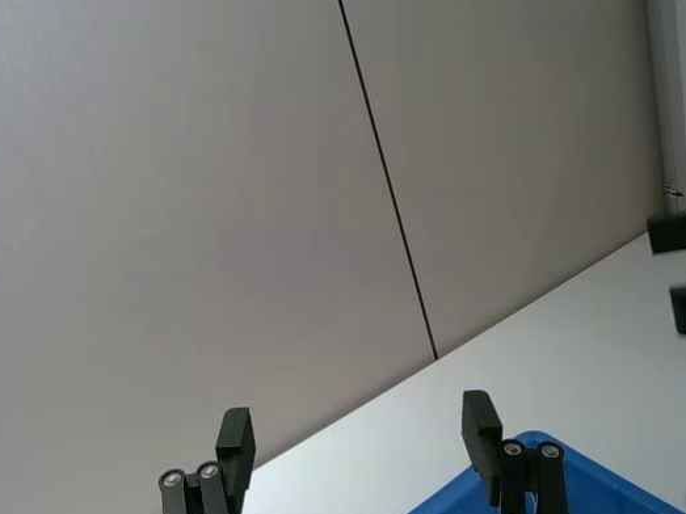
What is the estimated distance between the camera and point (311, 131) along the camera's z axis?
1.622 ft

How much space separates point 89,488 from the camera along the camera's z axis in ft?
1.491

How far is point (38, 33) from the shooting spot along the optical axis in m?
0.380

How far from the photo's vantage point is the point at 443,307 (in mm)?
607

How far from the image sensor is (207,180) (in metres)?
0.457

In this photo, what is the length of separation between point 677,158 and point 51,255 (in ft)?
2.498

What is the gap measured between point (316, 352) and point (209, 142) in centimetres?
23.5

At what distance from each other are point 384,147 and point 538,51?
0.782 feet

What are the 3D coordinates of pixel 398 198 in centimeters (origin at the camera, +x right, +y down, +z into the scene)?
(5.9, -6.3, 55.3)

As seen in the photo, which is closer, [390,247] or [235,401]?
[235,401]

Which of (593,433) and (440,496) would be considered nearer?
(440,496)

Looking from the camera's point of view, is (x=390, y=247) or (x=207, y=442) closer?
(x=207, y=442)

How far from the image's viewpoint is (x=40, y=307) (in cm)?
41.3

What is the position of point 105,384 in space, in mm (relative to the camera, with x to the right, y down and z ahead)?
(-205, 110, 447)

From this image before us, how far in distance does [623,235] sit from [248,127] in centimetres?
56.2

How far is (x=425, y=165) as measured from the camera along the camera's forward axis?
561mm

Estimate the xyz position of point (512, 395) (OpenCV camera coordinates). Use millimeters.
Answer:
(166, 135, 509)

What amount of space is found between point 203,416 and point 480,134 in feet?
1.384

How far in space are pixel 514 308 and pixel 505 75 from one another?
287 millimetres

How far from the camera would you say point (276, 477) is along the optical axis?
0.490 meters

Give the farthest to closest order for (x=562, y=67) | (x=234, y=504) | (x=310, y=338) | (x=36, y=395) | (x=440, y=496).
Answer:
1. (x=562, y=67)
2. (x=310, y=338)
3. (x=36, y=395)
4. (x=440, y=496)
5. (x=234, y=504)

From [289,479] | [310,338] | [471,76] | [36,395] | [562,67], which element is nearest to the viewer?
[36,395]

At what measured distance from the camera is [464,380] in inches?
21.72
